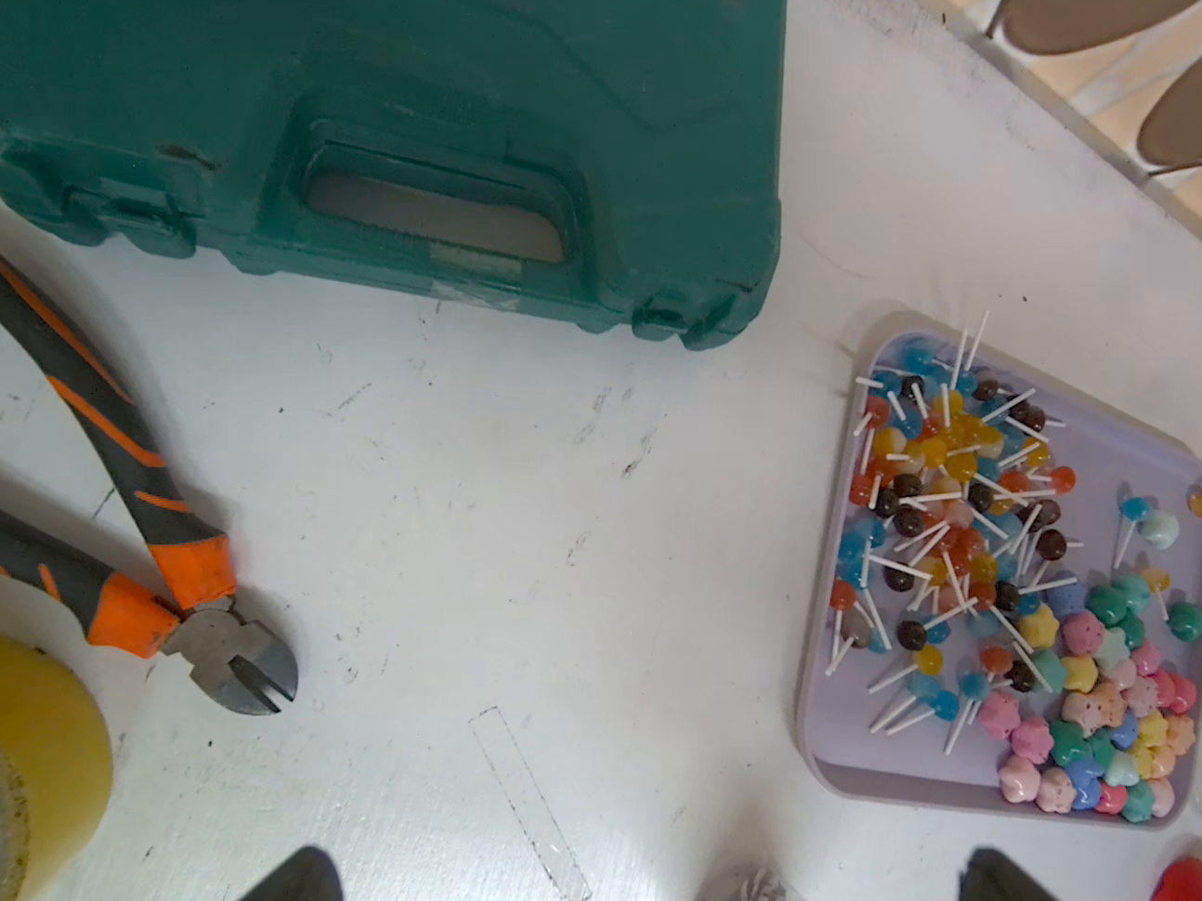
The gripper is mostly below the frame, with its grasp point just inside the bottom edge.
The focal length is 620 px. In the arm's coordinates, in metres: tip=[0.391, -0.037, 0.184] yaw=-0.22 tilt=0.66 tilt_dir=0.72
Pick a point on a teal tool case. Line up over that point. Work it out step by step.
Teal tool case: pixel (342, 139)
Spot straight below the gripper: (478, 686)
Error right in the image ≈ -0.051 m
Error up in the image ≈ 0.171 m
Image right, in the arm's axes = (cos(yaw), sin(yaw)) = (cos(-0.22), sin(-0.22)) = (0.976, -0.218)
Image up, in the arm's axes = (-sin(yaw), cos(yaw)) = (0.218, 0.976)
Move = error right × image right + error up × image up = -0.051 × (0.976, -0.218) + 0.171 × (0.218, 0.976) = (-0.012, 0.178) m
New position = tip + move = (0.391, -0.037) + (-0.012, 0.178) = (0.379, 0.141) m
Length of the move = √((-0.012)² + 0.178²) = 0.178 m
Lined up before moving (within 0.02 m)? 0.178 ≥ 0.02, so no
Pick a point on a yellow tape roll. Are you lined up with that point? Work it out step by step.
Yellow tape roll: pixel (61, 737)
Spot straight below the gripper: (478, 686)
Error right in the image ≈ -0.122 m
Error up in the image ≈ -0.001 m
Image right, in the arm's axes = (cos(yaw), sin(yaw)) = (cos(-0.22), sin(-0.22)) = (0.976, -0.218)
Image up, in the arm's axes = (-sin(yaw), cos(yaw)) = (0.218, 0.976)
Move = error right × image right + error up × image up = -0.122 × (0.976, -0.218) + (-0.001) × (0.218, 0.976) = (-0.119, 0.026) m
New position = tip + move = (0.391, -0.037) + (-0.119, 0.026) = (0.272, -0.011) m
Length of the move = √((-0.119)² + 0.026²) = 0.122 m
Lined up (within 0.02 m)? 0.122 ≥ 0.02, so no
